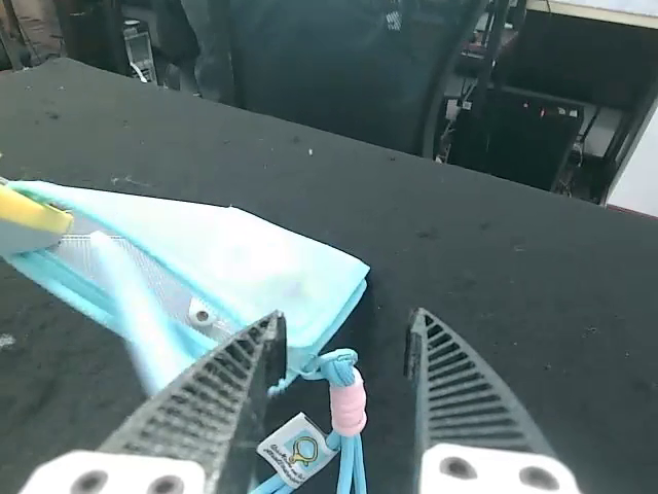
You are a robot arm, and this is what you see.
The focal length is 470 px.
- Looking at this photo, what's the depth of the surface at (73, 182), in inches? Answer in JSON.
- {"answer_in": 16.5}
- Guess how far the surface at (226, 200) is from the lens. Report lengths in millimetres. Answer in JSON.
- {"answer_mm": 399}
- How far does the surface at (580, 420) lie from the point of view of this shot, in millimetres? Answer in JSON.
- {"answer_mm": 249}
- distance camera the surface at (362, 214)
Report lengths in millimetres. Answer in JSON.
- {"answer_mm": 385}
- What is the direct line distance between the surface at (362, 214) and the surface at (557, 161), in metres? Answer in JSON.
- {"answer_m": 1.227}
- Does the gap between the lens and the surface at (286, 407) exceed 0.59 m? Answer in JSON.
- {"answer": false}
